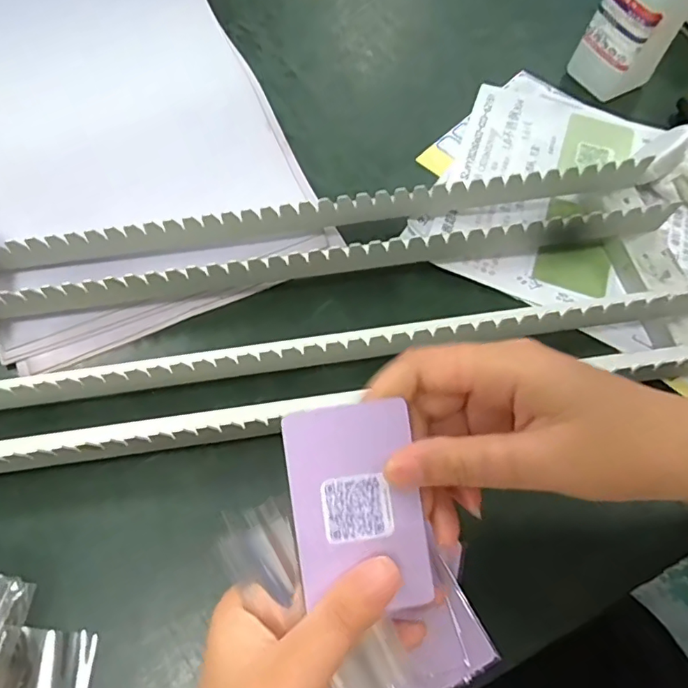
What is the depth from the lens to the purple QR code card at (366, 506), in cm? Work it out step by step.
Opposite edges: (360, 402), (391, 615)
True size parallel to the image plane ≈ 8.9 cm
Size in pixels = √((391 − 360)² + (615 − 402)²) = 215 px
Focal length ≈ 530 px
Distance from the camera = focal length × true size / size in pixels = 530 × 8.9 / 215 = 21.9 cm
